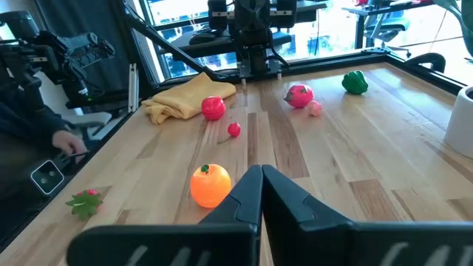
- distance left right from fingers to the white pot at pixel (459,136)? Reply in plain English.
- About 29.6cm to the right, I think.
- Which way must you shift to be aligned with the orange: left or right? Reply in plain English.
- Confirmed: left.
- Determine the axial distance between the fingertips and the orange. Reply in plain English.
- It's 16.0cm.
- what depth is the white pot at
Reply in plain English.
- It's roughly 32.9cm from the lens.
